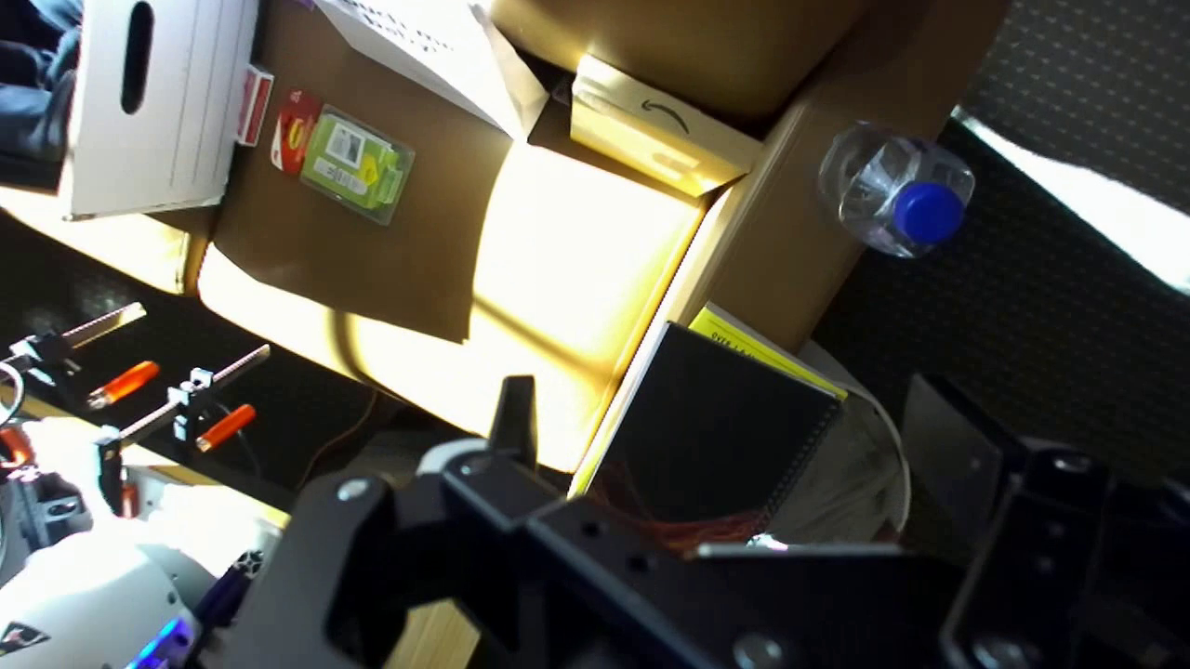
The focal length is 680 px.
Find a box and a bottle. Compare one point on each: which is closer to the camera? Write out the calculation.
Box: at (181, 122), depth ≈ 73.6 cm
Bottle: at (883, 185), depth ≈ 37.3 cm
Depths: 37.3 < 73.6
Closer: bottle
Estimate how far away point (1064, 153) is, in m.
1.093
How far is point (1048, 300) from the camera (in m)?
1.162
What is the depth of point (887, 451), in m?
0.990
